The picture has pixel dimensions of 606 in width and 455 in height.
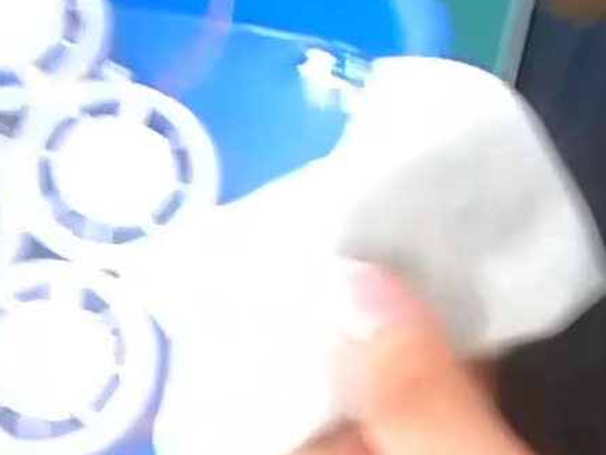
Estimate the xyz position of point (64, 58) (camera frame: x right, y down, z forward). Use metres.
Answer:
(-0.073, -0.052, 0.271)

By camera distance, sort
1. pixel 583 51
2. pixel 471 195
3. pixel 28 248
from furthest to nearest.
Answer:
pixel 583 51 > pixel 28 248 > pixel 471 195

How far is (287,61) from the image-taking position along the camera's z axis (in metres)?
0.338

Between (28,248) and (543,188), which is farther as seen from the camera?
(28,248)

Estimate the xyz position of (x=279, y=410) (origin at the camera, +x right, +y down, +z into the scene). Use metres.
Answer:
(-0.006, 0.046, 0.219)

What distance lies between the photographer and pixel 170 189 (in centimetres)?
25.9

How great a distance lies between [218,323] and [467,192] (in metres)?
0.072

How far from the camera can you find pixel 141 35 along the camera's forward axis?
339 mm

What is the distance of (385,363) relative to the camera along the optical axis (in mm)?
172

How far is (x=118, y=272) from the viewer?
25.2cm

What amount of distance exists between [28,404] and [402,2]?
185mm

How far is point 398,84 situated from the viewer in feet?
0.737

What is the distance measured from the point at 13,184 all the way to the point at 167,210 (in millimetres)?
45

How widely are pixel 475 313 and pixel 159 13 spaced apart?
0.592ft

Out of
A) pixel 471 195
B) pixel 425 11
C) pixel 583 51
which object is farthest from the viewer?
pixel 583 51

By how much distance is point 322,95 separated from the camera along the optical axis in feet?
1.128

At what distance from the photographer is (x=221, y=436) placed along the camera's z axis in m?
0.224

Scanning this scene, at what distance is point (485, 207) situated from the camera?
0.709 ft

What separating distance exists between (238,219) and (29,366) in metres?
0.075

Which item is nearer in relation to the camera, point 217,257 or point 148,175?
point 217,257

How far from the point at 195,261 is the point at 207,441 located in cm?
4.7

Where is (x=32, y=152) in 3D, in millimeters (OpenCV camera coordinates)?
(-79, -22, 257)

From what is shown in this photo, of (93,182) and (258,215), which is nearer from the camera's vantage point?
(258,215)
